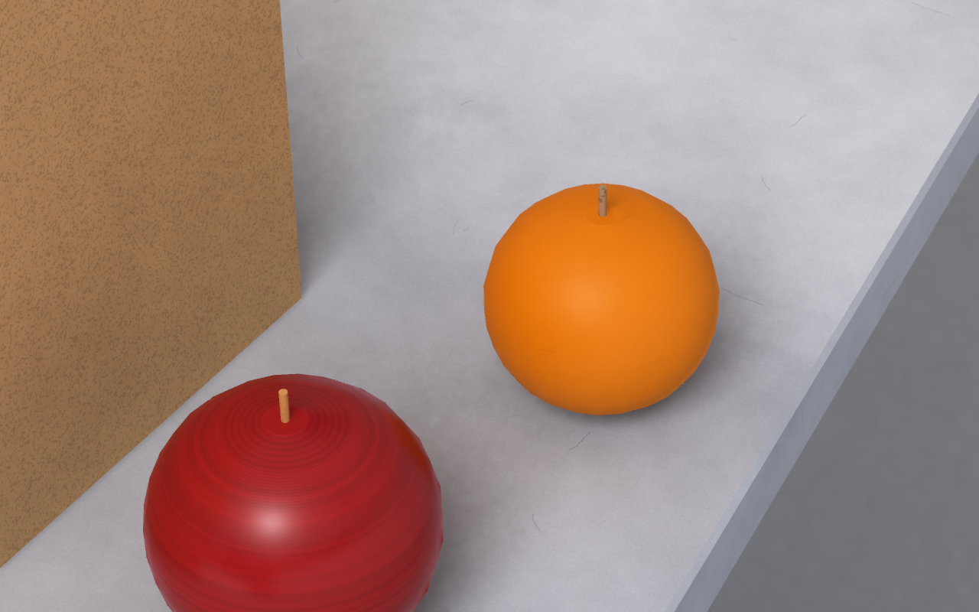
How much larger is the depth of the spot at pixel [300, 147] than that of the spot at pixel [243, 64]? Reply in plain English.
The spot at pixel [300, 147] is farther by 0.143 m.
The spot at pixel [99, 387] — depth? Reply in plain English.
It's roughly 0.848 m from the lens.
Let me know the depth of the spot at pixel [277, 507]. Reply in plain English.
Approximately 0.756 m.
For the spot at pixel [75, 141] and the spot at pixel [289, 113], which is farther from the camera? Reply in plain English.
The spot at pixel [289, 113], by depth.
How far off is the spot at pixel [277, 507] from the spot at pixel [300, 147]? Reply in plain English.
roughly 0.262 m
